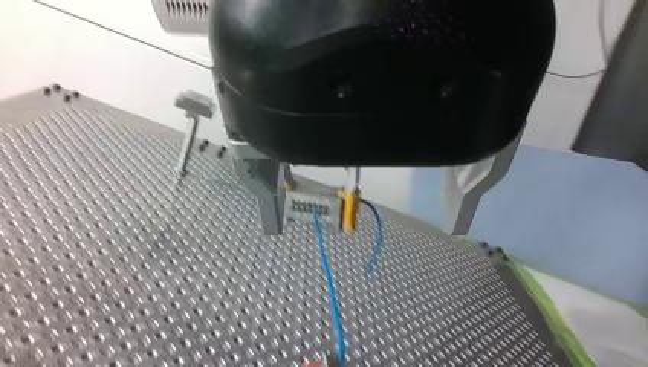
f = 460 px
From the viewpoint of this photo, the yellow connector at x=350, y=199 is 334 millimetres away.
